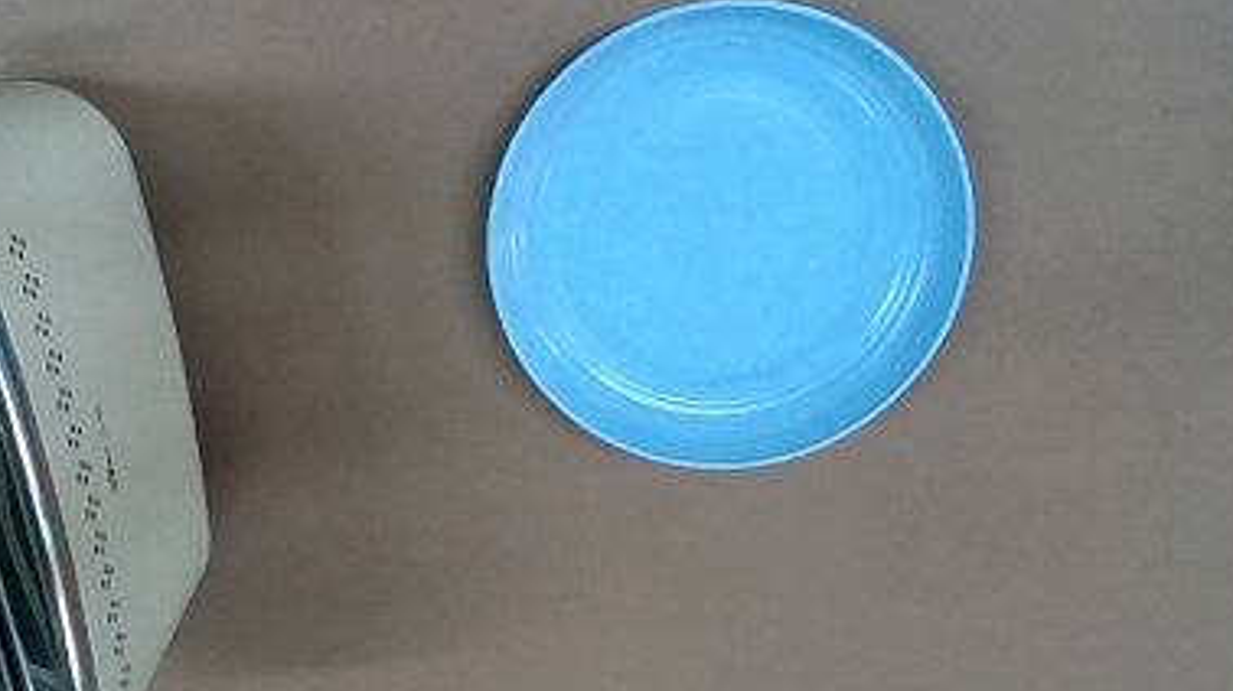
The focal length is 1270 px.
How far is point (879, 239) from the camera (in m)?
0.53
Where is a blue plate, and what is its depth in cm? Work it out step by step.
Position in the image: (729, 226)
Edges: (490, 234), (973, 234)
Size in pixels = 973 - 490 = 483 px
True size ≈ 20.0 cm
Distance from the camera = focal length · true size / size in pixels = 1270 · 20.0 / 483 = 52.6 cm
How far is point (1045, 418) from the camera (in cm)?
56.4
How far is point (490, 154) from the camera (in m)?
0.54
